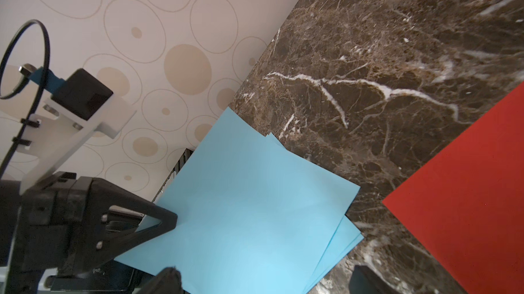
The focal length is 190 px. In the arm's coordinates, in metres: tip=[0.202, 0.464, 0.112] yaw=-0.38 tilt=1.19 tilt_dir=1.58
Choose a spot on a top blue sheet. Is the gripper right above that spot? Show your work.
Top blue sheet: at (259, 206)
Going straight down, the gripper lands at: (348, 287)
Error right in the image ≈ -0.085 m
Error up in the image ≈ 0.081 m
Image right, in the arm's axes = (cos(yaw), sin(yaw)) = (cos(-0.38), sin(-0.38)) = (0.929, -0.371)
Image up, in the arm's axes = (-sin(yaw), cos(yaw)) = (0.371, 0.929)
Move = error right * image right + error up * image up = -0.085 * (0.929, -0.371) + 0.081 * (0.371, 0.929) = (-0.049, 0.107) m
Goal = tip + move = (0.202, 0.464) + (-0.049, 0.107) = (0.153, 0.571) m
Distance to move = sqrt((-0.049)^2 + 0.107^2) = 0.118 m
Lined up (within 0.02 m)? 0.118 >= 0.02, so no
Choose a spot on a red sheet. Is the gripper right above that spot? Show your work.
Red sheet: at (469, 204)
Going straight down, the gripper lands at: (348, 287)
Error right in the image ≈ 0.089 m
Error up in the image ≈ 0.041 m
Image right, in the arm's axes = (cos(yaw), sin(yaw)) = (cos(-0.38), sin(-0.38)) = (0.929, -0.371)
Image up, in the arm's axes = (-sin(yaw), cos(yaw)) = (0.371, 0.929)
Move = error right * image right + error up * image up = 0.089 * (0.929, -0.371) + 0.041 * (0.371, 0.929) = (0.098, 0.005) m
Goal = tip + move = (0.202, 0.464) + (0.098, 0.005) = (0.300, 0.469) m
Distance to move = sqrt(0.098^2 + 0.005^2) = 0.098 m
Lined up (within 0.02 m)? 0.098 >= 0.02, so no
